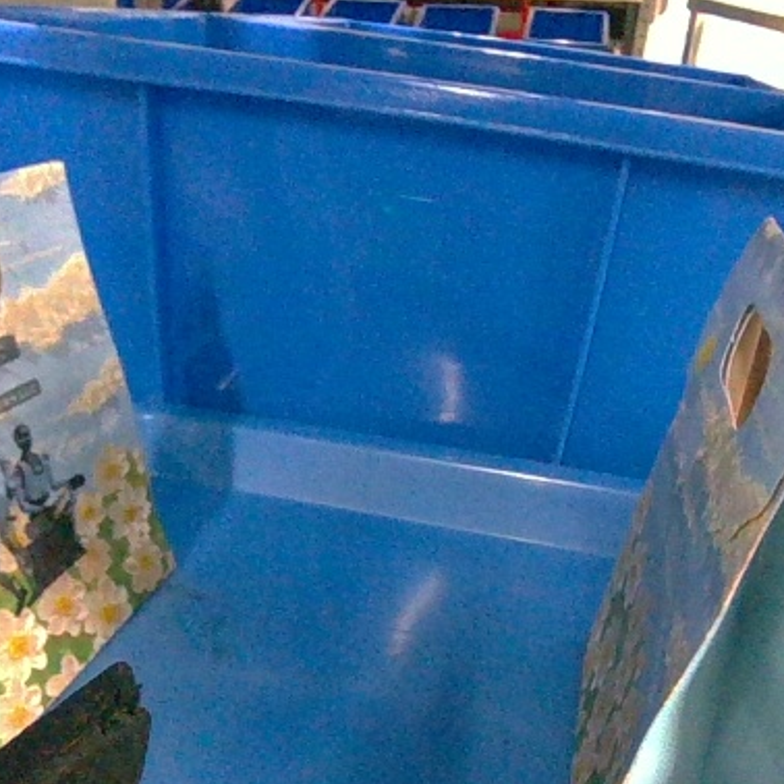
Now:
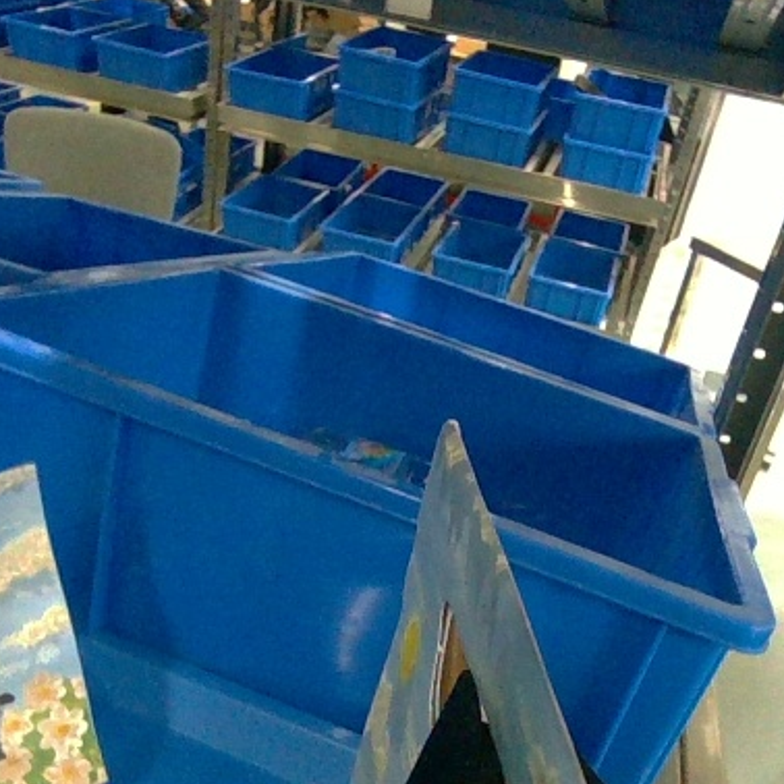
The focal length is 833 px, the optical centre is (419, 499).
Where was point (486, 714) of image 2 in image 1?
on the gripper
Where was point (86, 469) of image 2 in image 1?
[112, 185]
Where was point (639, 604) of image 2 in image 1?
out of view
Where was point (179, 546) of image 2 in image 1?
[247, 262]
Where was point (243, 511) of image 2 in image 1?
[322, 188]
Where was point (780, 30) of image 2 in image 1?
out of view
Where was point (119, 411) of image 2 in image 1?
[139, 80]
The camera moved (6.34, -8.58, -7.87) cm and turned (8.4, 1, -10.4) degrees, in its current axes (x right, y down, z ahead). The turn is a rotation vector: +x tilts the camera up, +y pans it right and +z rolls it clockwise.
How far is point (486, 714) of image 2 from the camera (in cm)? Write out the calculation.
Same point in image 1: it moves with the camera, so can't triangulate
Estimated depth ≈ 8.3 cm
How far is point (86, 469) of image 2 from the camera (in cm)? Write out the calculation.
Same point in image 1: (112, 185)
Lens distortion: small
Without the rotation = (112, 185) rotated by (-8.4, -1, 10.4) degrees = (159, 268)
Parallax in y = 268 − 469 = -201 px
Pixels from centre = 268 − 499 = -231 px
Depth = (focal length × move down − pixels from centre × move ahead) / parallax = (833 × (-8.58) − (-231) × (-7.87)) / (-201) = (-7147.14 − 1817.97) / (-201) = -8965.11 / (-201) = 44.6 cm
